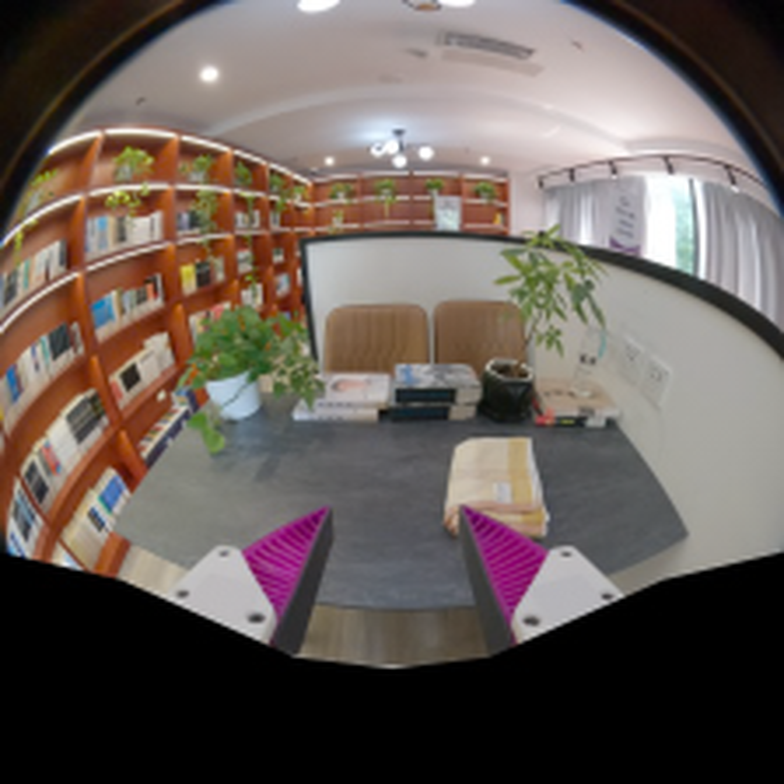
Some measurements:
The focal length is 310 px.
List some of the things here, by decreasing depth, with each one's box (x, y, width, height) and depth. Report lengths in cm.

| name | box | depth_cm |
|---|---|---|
| potted plant | [329, 182, 25, 21] | 411.1 |
| potted plant | [374, 178, 22, 39] | 408.8 |
| potted plant | [476, 182, 21, 21] | 396.5 |
| potted plant | [234, 161, 18, 28] | 211.1 |
| potted plant | [178, 154, 36, 32] | 153.8 |
| brown chair | [434, 301, 91, 77] | 123.7 |
| brown chair | [322, 304, 108, 70] | 120.4 |
| book | [315, 374, 77, 36] | 77.2 |
| book | [290, 399, 88, 21] | 74.1 |
| book | [392, 364, 91, 38] | 72.0 |
| potted plant | [178, 304, 144, 151] | 63.3 |
| potted plant | [480, 224, 126, 196] | 63.1 |
| folded beige cloth | [444, 438, 106, 101] | 49.3 |

